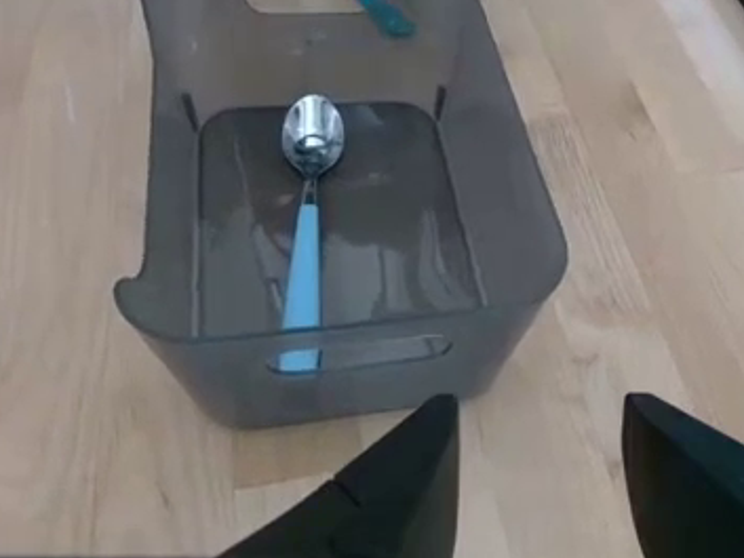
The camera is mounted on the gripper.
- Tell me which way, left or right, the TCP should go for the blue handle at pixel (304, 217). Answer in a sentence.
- For alignment with the blue handle at pixel (304, 217), the direction of travel is left.
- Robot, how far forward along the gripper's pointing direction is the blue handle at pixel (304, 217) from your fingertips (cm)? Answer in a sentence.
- The blue handle at pixel (304, 217) lies ahead of the gripper tips, along the gripper axis, by 20.3 cm.
